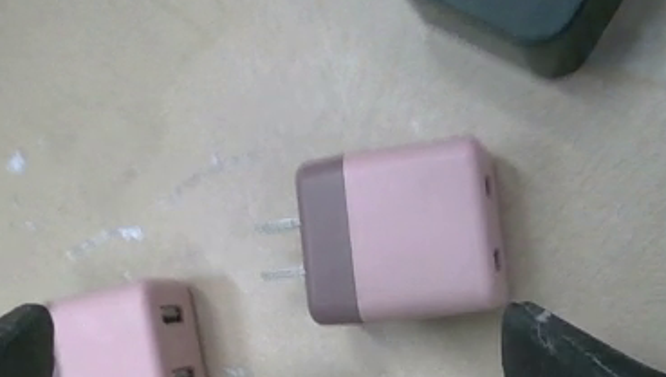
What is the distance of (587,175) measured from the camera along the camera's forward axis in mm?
195

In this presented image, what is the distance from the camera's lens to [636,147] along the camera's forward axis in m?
0.191

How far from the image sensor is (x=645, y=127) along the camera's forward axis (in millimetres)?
191

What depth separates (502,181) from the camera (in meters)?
0.202

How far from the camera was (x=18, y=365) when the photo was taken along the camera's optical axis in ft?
0.413

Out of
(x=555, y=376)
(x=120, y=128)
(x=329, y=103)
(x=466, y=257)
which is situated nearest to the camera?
(x=555, y=376)

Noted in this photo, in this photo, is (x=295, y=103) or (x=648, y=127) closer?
(x=648, y=127)

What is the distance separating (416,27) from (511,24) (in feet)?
0.146

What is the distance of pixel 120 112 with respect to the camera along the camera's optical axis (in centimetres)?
24.8

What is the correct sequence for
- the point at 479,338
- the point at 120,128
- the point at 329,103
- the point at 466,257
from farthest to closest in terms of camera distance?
the point at 120,128
the point at 329,103
the point at 479,338
the point at 466,257

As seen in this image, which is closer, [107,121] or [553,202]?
[553,202]

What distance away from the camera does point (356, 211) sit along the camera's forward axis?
0.619 ft

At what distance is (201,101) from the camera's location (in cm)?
23.7

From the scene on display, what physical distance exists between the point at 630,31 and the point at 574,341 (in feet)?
0.334

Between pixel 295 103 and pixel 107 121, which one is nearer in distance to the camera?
pixel 295 103

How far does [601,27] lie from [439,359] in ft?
0.297

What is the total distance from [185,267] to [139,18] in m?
0.081

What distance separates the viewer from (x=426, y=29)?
0.213 metres

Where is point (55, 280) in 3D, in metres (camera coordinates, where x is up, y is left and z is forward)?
(-0.030, 0.092, 0.252)

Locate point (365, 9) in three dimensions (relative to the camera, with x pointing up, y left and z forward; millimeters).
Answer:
(49, -8, 221)

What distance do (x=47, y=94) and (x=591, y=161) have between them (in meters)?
0.173

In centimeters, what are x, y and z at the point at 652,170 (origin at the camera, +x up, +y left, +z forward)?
(0.4, -7.5, 19.0)

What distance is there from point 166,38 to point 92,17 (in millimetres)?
31
